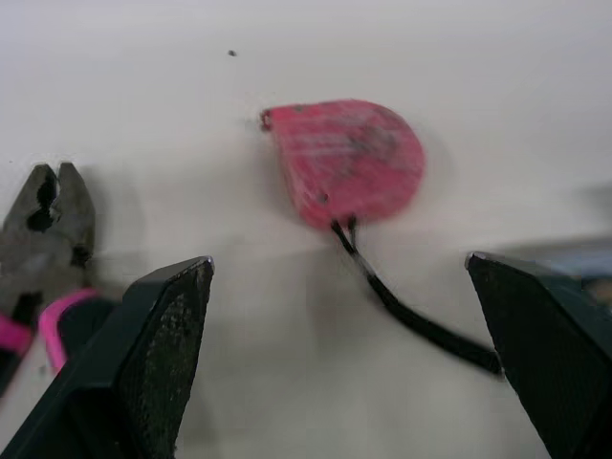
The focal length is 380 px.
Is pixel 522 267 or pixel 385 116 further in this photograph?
pixel 385 116

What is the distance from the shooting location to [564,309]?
6.6cm

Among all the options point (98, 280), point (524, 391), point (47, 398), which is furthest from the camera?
point (98, 280)

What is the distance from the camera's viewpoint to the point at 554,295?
69 mm

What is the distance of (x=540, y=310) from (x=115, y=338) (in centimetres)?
7.7

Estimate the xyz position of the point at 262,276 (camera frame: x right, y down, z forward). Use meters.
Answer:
(-0.016, 0.014, 0.128)

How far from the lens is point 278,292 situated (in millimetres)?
125

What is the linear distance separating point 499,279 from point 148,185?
12.6 centimetres

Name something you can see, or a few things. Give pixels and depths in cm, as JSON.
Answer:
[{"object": "pliers", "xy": [52, 219], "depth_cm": 12.6}]

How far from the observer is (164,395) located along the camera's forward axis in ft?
0.228

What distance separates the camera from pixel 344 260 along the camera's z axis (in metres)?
0.135

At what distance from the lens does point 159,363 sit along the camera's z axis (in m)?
0.067

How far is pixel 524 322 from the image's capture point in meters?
0.078

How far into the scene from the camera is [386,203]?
138mm

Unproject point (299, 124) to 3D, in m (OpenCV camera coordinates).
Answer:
(-0.003, -0.044, 0.150)

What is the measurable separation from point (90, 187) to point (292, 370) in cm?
10.5

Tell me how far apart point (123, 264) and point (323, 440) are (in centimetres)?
8.7

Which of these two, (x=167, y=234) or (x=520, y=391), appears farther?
(x=167, y=234)
